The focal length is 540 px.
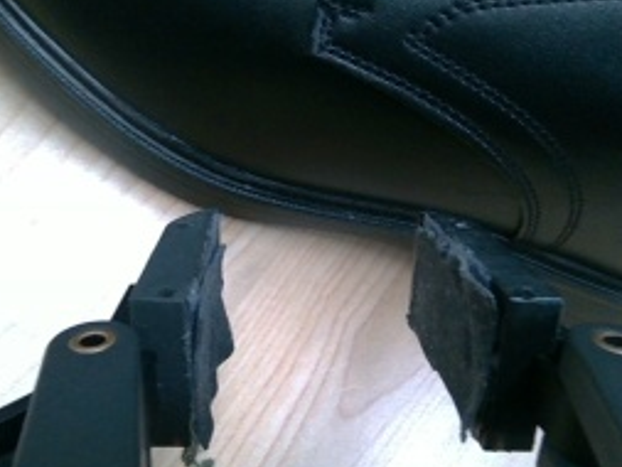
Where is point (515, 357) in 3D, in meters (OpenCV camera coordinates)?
(0.029, 0.018, 0.080)

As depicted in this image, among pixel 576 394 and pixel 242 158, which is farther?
pixel 242 158

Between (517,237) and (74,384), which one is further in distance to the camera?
(517,237)

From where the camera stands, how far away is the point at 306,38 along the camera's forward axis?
11.3 cm

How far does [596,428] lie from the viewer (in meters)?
0.065

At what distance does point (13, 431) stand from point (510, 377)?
0.230 feet

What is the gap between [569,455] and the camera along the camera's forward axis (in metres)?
0.075

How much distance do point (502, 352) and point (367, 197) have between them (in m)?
0.070

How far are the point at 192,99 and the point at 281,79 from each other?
0.92 inches

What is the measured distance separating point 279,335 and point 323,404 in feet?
0.073

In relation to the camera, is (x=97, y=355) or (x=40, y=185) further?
(x=40, y=185)

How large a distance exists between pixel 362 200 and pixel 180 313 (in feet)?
0.265

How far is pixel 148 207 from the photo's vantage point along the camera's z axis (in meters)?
0.145

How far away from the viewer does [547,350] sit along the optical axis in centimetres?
8.0

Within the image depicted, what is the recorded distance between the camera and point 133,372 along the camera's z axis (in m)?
0.064

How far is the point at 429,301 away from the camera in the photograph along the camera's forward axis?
0.104m

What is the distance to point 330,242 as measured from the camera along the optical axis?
0.166 meters

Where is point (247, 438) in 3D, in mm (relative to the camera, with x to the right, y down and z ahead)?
(-16, 52, 133)

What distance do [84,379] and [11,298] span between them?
7.5 cm

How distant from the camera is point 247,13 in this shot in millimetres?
112

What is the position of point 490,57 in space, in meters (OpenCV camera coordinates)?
(0.036, -0.035, 0.112)

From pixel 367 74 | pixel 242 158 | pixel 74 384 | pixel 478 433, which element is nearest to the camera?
pixel 74 384

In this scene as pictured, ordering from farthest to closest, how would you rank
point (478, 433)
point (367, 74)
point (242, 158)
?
point (242, 158) → point (367, 74) → point (478, 433)
